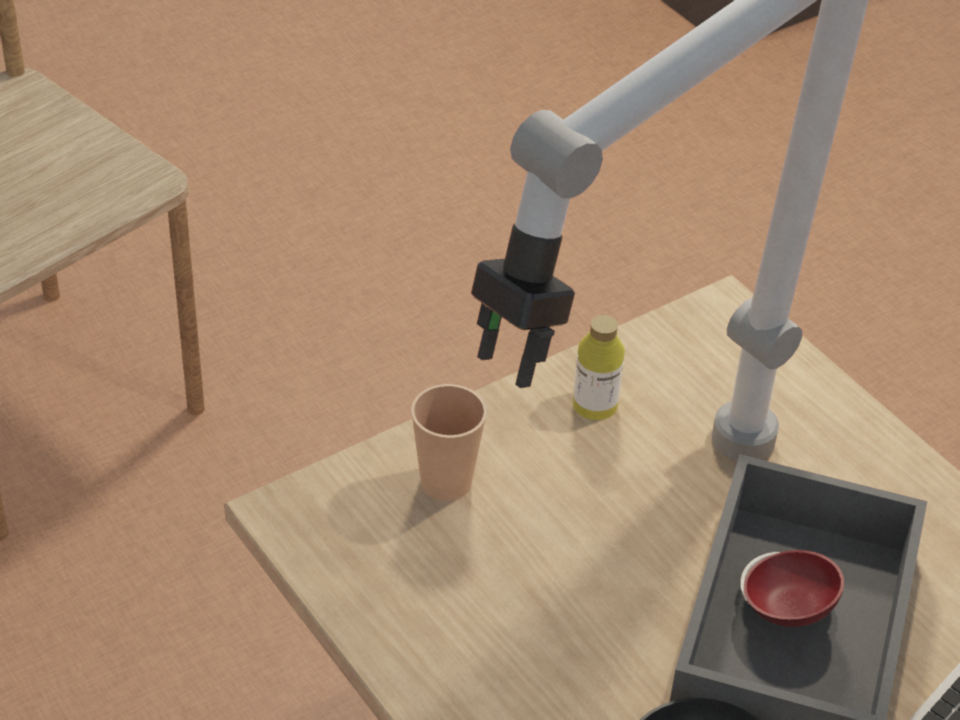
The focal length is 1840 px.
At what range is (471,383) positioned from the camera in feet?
9.94

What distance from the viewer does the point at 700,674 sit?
1.75 meters

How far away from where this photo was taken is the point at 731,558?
194.7cm

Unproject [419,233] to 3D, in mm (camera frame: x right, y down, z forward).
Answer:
(-109, -227, 3306)

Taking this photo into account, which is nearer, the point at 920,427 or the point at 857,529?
the point at 857,529

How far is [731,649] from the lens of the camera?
73.19 inches

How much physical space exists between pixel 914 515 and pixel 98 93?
216.3 centimetres

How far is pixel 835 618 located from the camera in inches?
74.54

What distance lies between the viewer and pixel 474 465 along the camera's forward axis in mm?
1977

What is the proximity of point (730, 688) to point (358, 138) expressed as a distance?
1.97 meters

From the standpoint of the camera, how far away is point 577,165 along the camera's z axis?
1.57m

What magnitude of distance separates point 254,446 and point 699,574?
114.0cm

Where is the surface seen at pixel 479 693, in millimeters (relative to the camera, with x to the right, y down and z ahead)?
(0, 328, 1811)

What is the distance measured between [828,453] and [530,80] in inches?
69.01

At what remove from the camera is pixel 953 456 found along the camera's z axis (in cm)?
295.1

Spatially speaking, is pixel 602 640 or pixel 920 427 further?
pixel 920 427

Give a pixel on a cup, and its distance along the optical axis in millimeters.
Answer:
(447, 438), 1911 millimeters

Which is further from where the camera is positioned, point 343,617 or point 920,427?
point 920,427
